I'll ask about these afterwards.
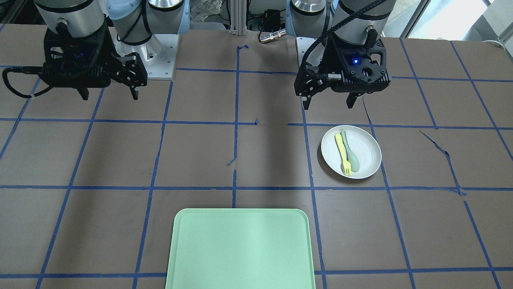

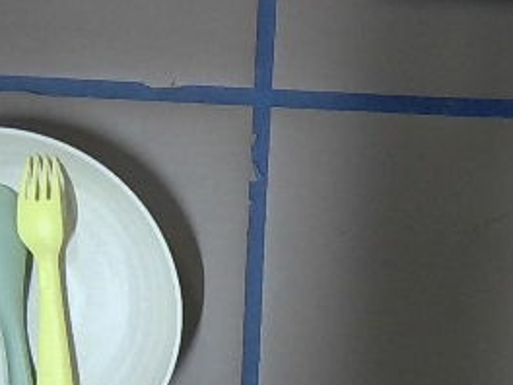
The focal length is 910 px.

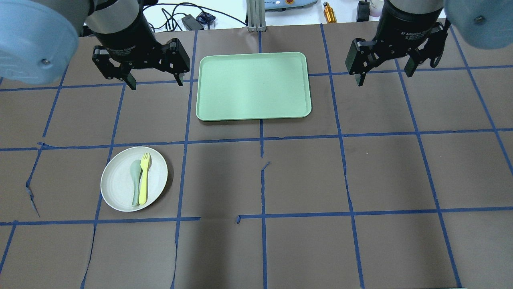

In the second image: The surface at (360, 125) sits 19.0 inches from the camera.
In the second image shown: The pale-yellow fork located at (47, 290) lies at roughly 19.6 inches from the camera.
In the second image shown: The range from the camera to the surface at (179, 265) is 20.0 inches.
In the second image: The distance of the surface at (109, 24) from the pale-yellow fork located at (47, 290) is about 5.8 inches.
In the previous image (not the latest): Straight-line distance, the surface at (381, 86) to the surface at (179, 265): 5.8 inches.
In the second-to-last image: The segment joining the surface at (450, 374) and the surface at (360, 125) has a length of 5.9 inches.
